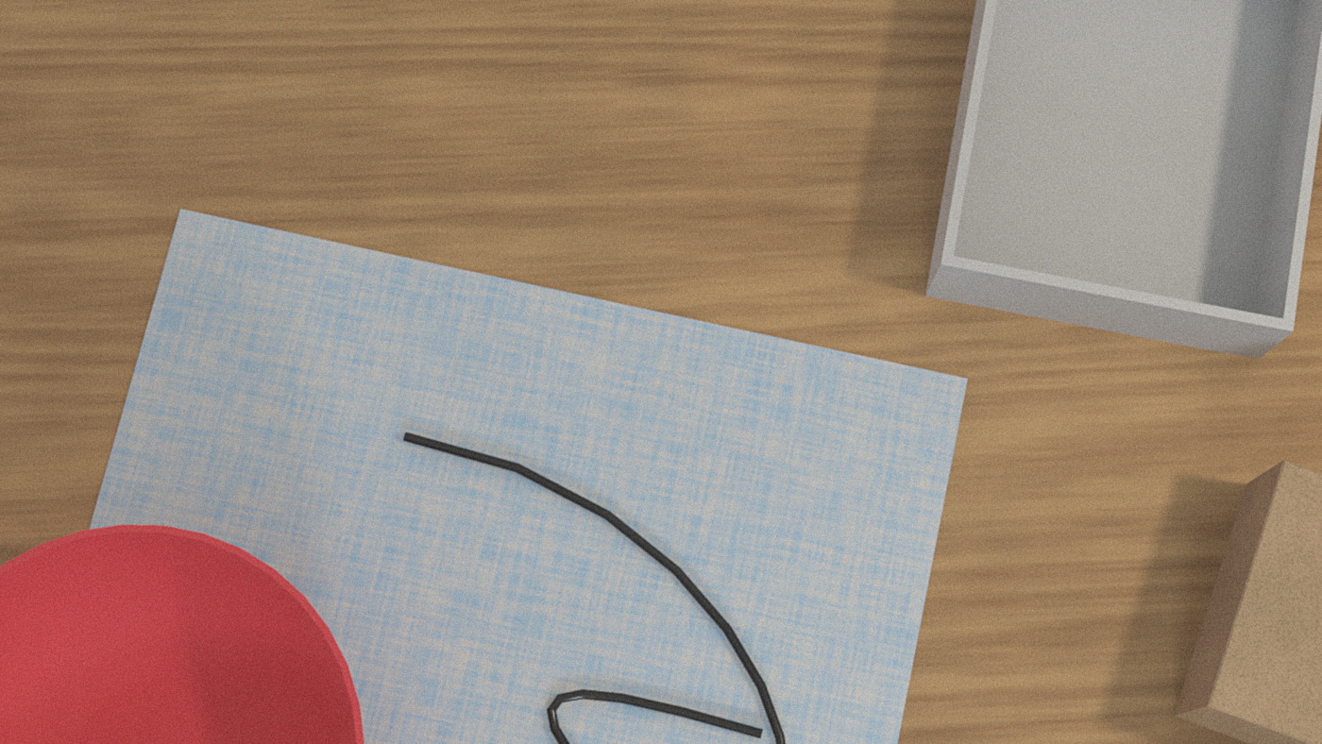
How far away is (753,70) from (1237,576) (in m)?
0.311

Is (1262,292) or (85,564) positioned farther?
(1262,292)

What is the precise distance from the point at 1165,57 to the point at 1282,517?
0.753 ft

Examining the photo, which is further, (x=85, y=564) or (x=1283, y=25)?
(x=1283, y=25)

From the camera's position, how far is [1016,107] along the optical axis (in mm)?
965

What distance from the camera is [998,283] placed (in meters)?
0.908

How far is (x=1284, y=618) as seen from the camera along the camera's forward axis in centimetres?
85.9

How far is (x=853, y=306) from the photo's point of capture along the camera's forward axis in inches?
37.25

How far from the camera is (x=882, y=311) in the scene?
946 millimetres

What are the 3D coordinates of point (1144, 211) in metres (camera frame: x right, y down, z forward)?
(0.217, -0.072, 0.954)

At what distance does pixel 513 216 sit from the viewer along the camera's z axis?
95.4 cm

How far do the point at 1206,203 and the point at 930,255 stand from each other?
127 millimetres

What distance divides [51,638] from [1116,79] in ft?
1.738

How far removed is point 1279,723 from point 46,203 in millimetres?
577

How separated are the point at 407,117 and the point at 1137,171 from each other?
332mm

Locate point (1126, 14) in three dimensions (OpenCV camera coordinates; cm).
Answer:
(21.4, -16.4, 97.6)

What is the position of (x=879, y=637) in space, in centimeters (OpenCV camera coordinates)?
(9.4, 11.4, 91.2)

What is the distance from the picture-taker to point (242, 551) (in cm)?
84.7

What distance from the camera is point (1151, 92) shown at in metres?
0.967

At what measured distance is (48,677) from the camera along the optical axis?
89.0 centimetres
